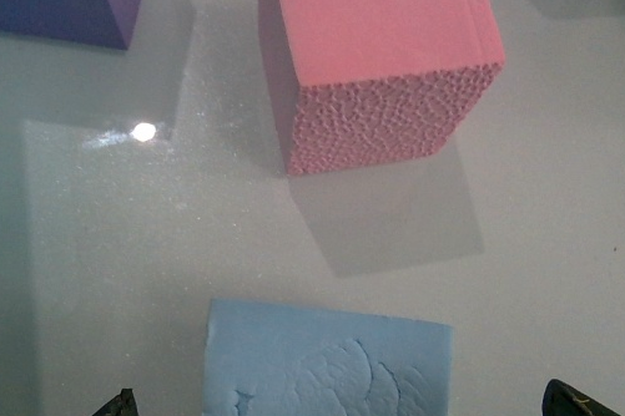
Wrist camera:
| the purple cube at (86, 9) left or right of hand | left |
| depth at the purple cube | 17.7 centimeters |
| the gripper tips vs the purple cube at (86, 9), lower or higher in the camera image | lower |
